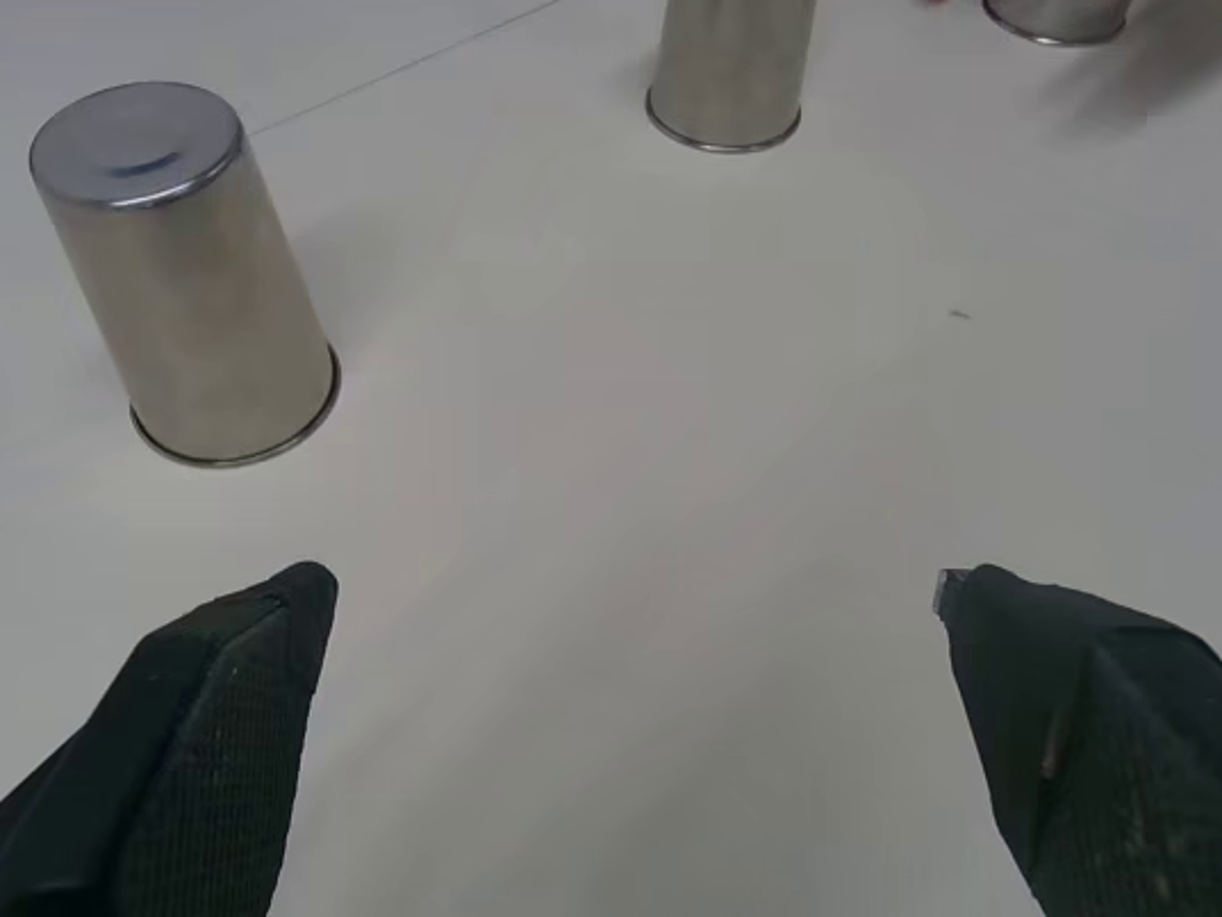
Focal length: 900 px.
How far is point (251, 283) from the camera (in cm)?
22.3
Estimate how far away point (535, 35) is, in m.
0.373
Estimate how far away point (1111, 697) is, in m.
0.069
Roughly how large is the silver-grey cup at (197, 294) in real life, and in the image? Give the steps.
Physical size ≈ 9.9 cm
Edge pixels: (111, 89), (265, 456)
Size in pixels = sqrt((265 - 111)^2 + (456 - 89)^2) = 398 px
